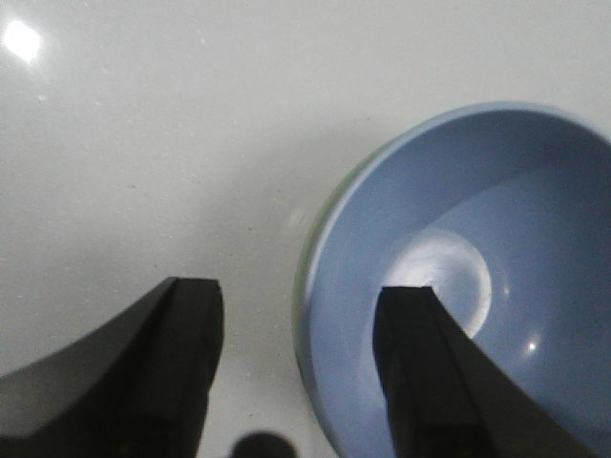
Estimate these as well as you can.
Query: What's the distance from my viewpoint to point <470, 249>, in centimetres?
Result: 20.4 cm
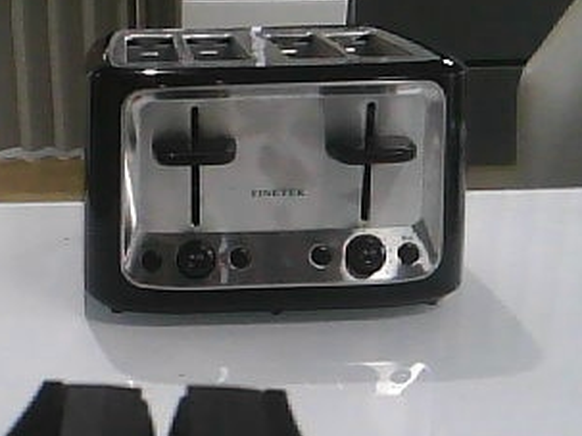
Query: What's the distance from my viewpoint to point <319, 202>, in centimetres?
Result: 64.0 cm
